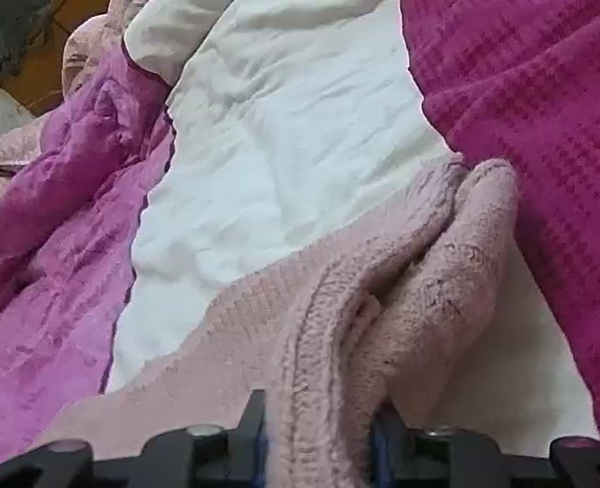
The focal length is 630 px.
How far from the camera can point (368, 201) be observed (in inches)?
12.17

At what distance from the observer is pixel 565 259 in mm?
198

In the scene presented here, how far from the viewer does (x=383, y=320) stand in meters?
0.15

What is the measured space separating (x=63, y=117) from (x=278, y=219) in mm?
591

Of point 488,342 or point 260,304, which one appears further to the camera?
point 260,304

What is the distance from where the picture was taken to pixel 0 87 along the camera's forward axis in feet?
8.02

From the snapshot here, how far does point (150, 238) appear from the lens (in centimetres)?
50.8

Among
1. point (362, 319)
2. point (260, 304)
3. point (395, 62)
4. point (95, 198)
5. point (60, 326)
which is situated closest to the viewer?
point (362, 319)

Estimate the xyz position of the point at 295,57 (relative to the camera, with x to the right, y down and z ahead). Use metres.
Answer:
(-0.004, -0.156, 0.508)

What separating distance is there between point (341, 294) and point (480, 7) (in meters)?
0.24

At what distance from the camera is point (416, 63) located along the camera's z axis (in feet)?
1.15

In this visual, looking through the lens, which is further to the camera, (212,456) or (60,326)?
(60,326)

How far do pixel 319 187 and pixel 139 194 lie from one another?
0.33 m

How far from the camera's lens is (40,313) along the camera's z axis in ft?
2.16

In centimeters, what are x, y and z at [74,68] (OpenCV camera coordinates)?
(-47.7, -37.1, 123.7)

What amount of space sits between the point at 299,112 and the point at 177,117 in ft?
0.90

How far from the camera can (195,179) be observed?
520mm

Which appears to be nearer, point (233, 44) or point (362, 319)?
point (362, 319)

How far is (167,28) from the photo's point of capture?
65.7 cm

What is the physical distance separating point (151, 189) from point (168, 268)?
0.20 m

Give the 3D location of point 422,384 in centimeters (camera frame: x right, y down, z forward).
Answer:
(2.9, 3.3, 14.5)

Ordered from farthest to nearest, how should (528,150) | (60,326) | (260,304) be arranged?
(60,326) > (260,304) > (528,150)

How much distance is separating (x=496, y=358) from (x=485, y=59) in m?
0.17
